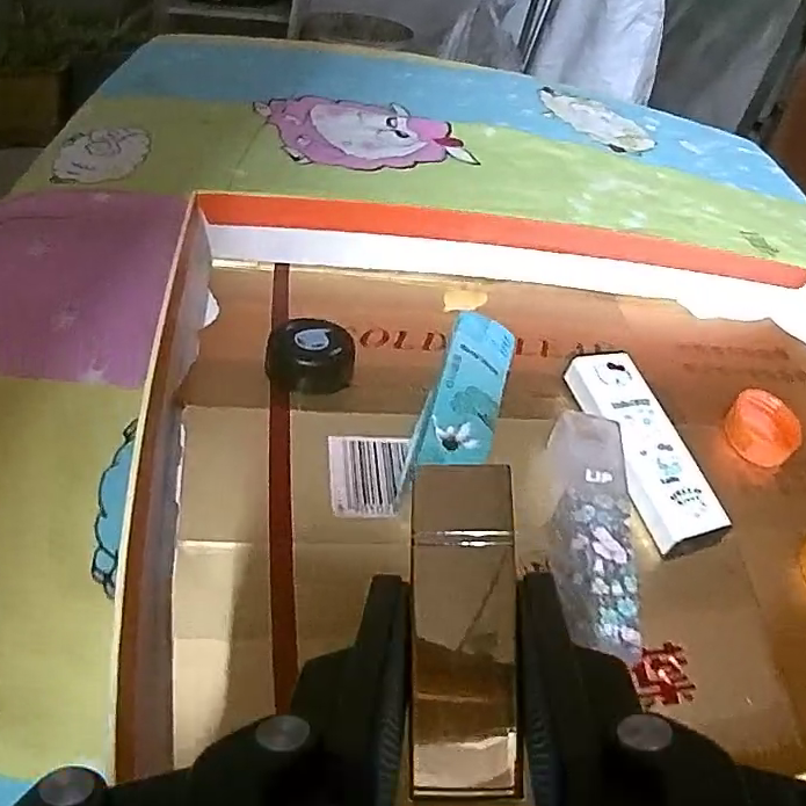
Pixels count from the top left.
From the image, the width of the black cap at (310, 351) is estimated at 29 mm.
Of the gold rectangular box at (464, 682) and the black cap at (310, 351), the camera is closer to the gold rectangular box.
